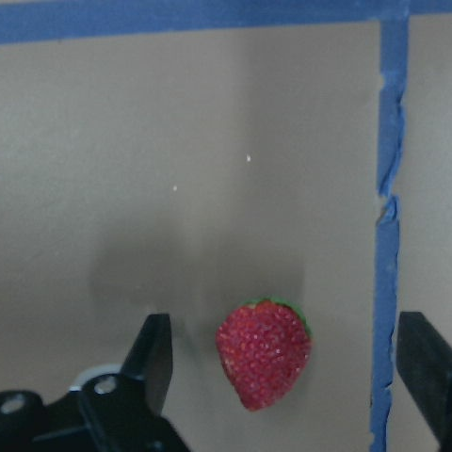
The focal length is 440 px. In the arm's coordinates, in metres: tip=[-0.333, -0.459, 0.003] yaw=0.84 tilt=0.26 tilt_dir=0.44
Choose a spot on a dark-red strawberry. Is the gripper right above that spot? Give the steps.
Dark-red strawberry: pixel (265, 339)
Spot straight below the gripper: (283, 331)
Offset right in the image ≈ -0.010 m
Offset up in the image ≈ 0.007 m
Image right, in the arm's axes = (cos(yaw), sin(yaw)) = (cos(0.84), sin(0.84)) = (0.667, 0.745)
Image up, in the arm's axes = (-sin(yaw), cos(yaw)) = (-0.745, 0.667)
Move = offset right × image right + offset up × image up = -0.010 × (0.667, 0.745) + 0.007 × (-0.745, 0.667) = (-0.012, -0.003) m
Goal = tip + move = (-0.333, -0.459) + (-0.012, -0.003) = (-0.345, -0.462) m
Distance to move = √((-0.012)² + (-0.003)²) = 0.012 m
Lined up (within 0.02 m)? 0.012 < 0.02, so yes
